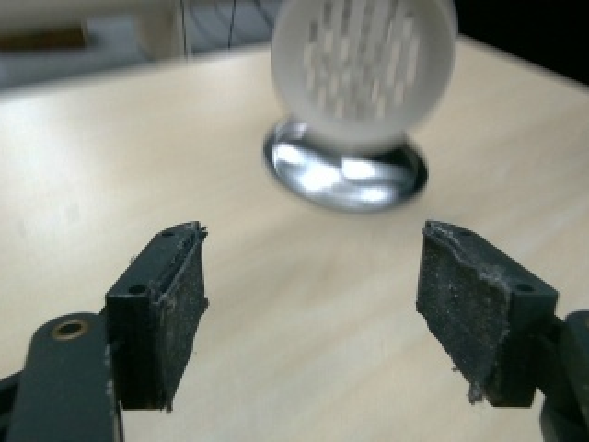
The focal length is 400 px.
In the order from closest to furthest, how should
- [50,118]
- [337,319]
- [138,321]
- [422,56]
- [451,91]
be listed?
[138,321]
[337,319]
[422,56]
[50,118]
[451,91]

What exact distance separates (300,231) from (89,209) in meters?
0.17

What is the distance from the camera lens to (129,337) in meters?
0.07

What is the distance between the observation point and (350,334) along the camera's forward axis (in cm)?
25.3

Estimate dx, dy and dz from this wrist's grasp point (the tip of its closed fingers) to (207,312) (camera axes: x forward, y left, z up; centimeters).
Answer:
(14.3, 6.3, -5.1)

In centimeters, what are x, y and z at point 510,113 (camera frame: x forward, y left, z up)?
(50.2, -26.8, 13.4)

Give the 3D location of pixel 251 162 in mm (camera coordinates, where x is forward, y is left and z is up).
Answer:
(385, 42, 56)

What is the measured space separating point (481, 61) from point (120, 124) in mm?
543

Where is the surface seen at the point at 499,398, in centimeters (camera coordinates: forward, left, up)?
(7.2, -3.7, -3.2)

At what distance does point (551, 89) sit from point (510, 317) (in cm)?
63.2

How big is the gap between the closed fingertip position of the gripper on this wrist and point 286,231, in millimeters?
205

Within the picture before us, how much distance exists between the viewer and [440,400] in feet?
0.74

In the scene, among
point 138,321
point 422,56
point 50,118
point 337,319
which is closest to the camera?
point 138,321

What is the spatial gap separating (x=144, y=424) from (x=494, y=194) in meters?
0.34

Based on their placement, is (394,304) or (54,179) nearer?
(394,304)

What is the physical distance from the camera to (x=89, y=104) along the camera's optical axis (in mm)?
457

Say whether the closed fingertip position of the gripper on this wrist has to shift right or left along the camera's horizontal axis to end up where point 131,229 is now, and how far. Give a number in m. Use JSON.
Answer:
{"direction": "left", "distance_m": 0.134}

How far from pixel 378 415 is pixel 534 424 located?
8.6 centimetres

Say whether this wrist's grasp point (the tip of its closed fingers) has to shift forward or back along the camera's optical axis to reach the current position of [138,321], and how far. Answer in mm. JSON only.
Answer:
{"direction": "back", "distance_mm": 49}

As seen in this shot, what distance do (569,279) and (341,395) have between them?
20.2 cm

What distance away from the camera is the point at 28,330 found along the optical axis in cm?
23.8

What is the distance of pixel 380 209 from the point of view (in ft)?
1.12

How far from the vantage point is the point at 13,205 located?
320mm

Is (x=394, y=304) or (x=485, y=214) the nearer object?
(x=394, y=304)

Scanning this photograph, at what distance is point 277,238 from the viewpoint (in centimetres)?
31.0

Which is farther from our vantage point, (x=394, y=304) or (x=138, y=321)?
(x=394, y=304)

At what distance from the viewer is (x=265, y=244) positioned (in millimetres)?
305
